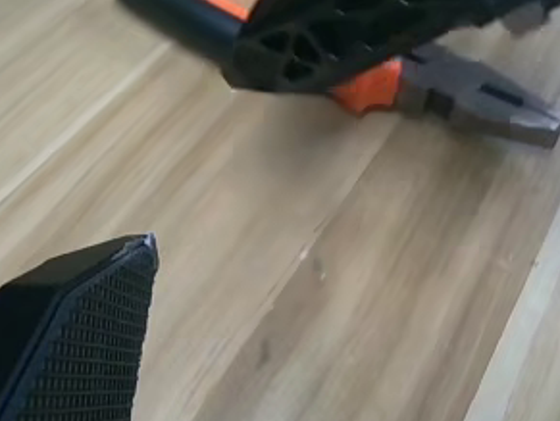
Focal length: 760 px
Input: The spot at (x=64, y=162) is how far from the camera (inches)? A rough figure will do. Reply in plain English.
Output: From the viewpoint of this photo, the spot at (x=64, y=162) is 9 in away.
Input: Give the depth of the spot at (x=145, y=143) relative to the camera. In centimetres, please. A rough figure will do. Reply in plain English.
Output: The distance from the camera to the spot at (x=145, y=143) is 23 cm.
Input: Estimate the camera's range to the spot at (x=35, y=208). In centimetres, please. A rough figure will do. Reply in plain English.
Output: Relative to the camera, the spot at (x=35, y=208) sits at a depth of 22 cm.
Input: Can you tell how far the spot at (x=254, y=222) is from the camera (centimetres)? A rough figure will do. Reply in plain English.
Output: The z-distance from the camera to the spot at (x=254, y=222) is 22 cm.
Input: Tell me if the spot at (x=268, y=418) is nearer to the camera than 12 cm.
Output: no
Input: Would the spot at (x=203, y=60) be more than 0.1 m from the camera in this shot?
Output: yes
